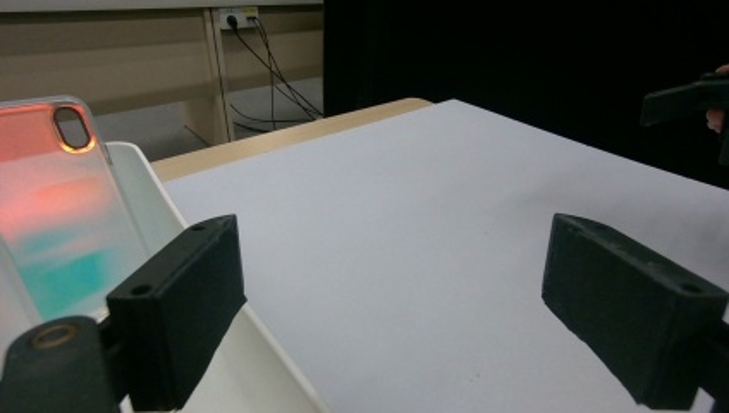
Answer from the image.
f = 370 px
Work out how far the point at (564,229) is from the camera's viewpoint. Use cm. Approximately 8.7 centimetres.
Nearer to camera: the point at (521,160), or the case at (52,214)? It looks like the case at (52,214) is nearer.
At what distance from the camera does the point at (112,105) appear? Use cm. 139.9 centimetres from the camera.
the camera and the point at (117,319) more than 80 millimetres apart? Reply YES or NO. NO
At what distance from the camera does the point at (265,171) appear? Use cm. Depth: 43.8 centimetres.
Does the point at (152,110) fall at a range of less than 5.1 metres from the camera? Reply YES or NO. YES
